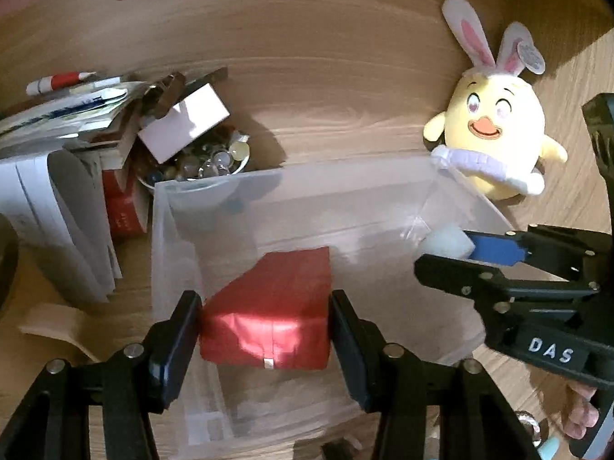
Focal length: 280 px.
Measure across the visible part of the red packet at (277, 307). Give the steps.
Physical size ≈ 5.1 cm
Edge pixels: (203, 306), (327, 308)
Apparent size = √((327 − 203)² + (308 − 306)²) = 124 px
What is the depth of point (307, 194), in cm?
21.5
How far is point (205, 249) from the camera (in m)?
0.225
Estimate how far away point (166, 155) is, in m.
0.216
